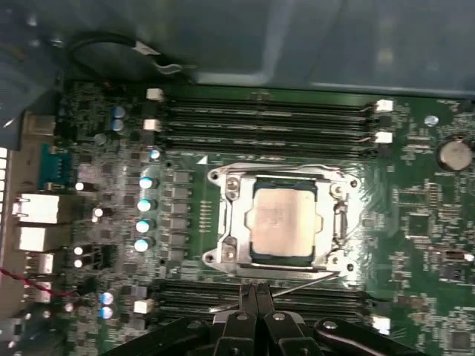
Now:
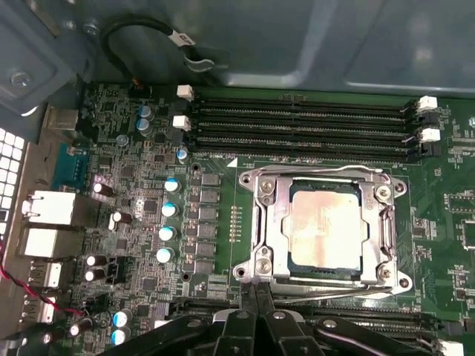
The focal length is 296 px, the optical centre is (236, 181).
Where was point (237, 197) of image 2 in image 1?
[207, 192]
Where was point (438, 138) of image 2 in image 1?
[389, 140]
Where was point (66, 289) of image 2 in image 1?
[60, 273]
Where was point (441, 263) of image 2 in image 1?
[384, 250]
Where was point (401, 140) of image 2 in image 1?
[358, 140]
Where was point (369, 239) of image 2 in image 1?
[322, 231]
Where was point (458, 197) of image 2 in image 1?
[406, 192]
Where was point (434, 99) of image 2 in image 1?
[390, 102]
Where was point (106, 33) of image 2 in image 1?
[72, 49]
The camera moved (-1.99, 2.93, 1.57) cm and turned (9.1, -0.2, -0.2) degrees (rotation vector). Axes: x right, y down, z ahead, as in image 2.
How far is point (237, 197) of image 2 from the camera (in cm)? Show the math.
Same point in image 1: (207, 192)
Lens distortion: small
Without the rotation = (207, 192) rotated by (-9.1, 0.2, 0.2) degrees = (207, 240)
Shift in y = 240 - 197 = 43 px
Pixels from centre = 240 - 181 = 59 px
Depth = (focal length × move down - pixels from centre × move ahead) / shift = (296 × 2.93 - 59 × 1.57) / 43 = (867.28 - 92.63) / 43 = 774.65 / 43 = 18.0 cm
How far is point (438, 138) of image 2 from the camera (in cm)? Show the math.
Same point in image 1: (389, 140)
Lens distortion: small
Without the rotation = (389, 140) rotated by (-9.1, 0.2, 0.2) degrees = (389, 188)
Shift in y = 188 - 138 = 50 px
Pixels from centre = 188 - 181 = 7 px
Depth = (focal length × move down - pixels from centre × move ahead) / shift = (296 × 2.93 - 7 × 1.57) / 50 = (867.28 - 10.99) / 50 = 856.29 / 50 = 17.1 cm
